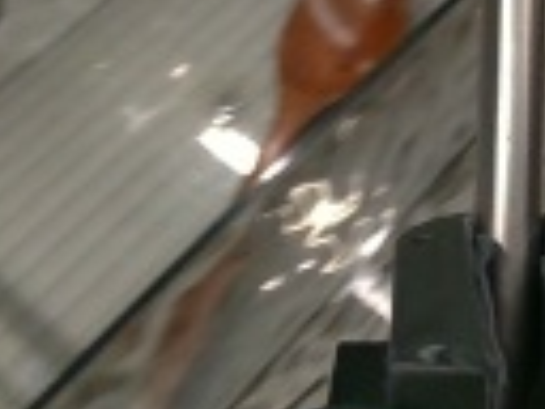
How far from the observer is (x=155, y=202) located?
0.31m

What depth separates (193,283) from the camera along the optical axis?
21.7 centimetres

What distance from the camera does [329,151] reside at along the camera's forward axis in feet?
0.75

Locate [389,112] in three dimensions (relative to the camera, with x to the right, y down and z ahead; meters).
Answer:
(0.031, -0.024, 0.241)

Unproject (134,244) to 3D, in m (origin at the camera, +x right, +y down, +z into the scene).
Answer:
(-0.042, 0.013, 0.305)

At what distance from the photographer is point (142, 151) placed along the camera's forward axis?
323mm

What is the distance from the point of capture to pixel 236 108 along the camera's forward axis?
32.4cm

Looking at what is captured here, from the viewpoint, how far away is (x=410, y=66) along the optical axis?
23.4cm

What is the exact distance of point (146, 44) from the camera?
34.7 cm

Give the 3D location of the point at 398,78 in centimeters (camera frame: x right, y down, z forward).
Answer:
(3.2, -3.2, 23.3)

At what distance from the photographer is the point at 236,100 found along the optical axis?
32.6cm

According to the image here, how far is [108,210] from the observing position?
31.4 centimetres
